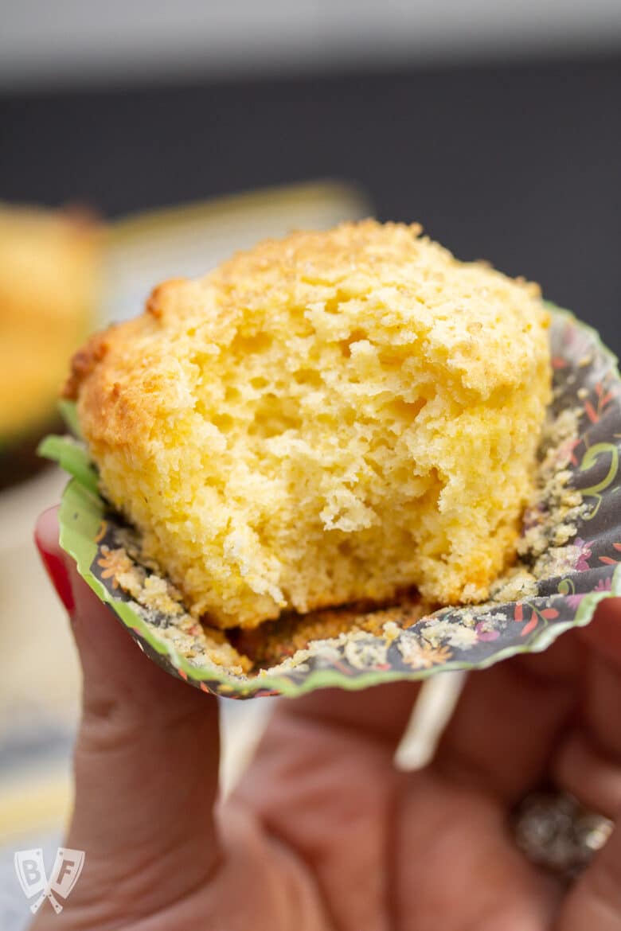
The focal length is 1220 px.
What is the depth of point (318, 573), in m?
0.168
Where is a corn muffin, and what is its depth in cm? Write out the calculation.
Position in the image: (322, 425)
Endpoints: (95, 458), (549, 387)
Size in pixels = √((549 - 95)² + (458 - 387)²) = 460 px
Physical size ≈ 6.1 cm
Depth = focal length × physical size / size in pixels = 1220 × 6.1 / 460 = 16.2 cm
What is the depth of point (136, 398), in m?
0.158
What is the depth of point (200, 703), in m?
0.175
